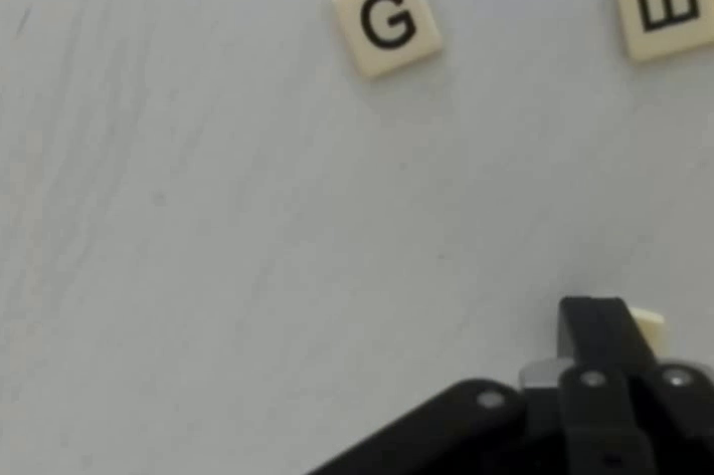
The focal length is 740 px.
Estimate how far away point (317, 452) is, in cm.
19.4
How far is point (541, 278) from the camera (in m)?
0.173
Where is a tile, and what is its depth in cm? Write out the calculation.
Position in the image: (382, 8)
Edges: (345, 36), (426, 4)
Size in the image = √((426 − 345)² + (36 − 4)²) = 87 px
True size ≈ 1.8 cm
Depth = focal length × true size ÷ size in the image = 740 × 1.8 ÷ 87 = 15.3 cm
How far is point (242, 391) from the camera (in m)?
0.190
